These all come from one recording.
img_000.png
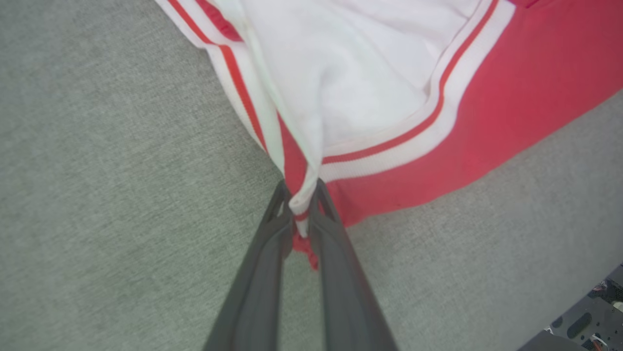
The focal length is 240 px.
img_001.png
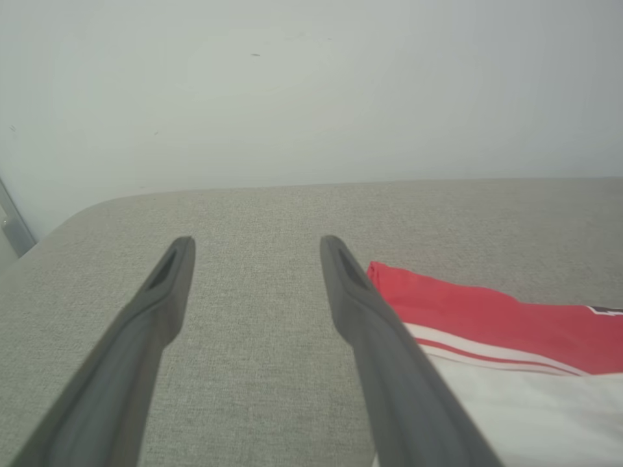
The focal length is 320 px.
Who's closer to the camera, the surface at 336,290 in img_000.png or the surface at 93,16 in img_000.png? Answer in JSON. {"estimate": "surface at 336,290 in img_000.png"}
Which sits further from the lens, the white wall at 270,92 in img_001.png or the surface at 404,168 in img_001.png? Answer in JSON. {"estimate": "surface at 404,168 in img_001.png"}
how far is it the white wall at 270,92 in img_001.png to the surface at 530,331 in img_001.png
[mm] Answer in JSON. {"estimate_mm": 489}
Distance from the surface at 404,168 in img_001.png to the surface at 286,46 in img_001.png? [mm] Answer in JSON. {"estimate_mm": 304}
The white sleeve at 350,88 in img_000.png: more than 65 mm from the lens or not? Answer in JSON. {"estimate": true}
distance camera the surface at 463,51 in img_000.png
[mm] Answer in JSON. {"estimate_mm": 125}
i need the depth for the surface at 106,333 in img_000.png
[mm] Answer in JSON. {"estimate_mm": 109}
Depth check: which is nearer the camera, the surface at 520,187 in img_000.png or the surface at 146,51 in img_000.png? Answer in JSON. {"estimate": "surface at 146,51 in img_000.png"}
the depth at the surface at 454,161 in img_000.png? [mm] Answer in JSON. {"estimate_mm": 124}
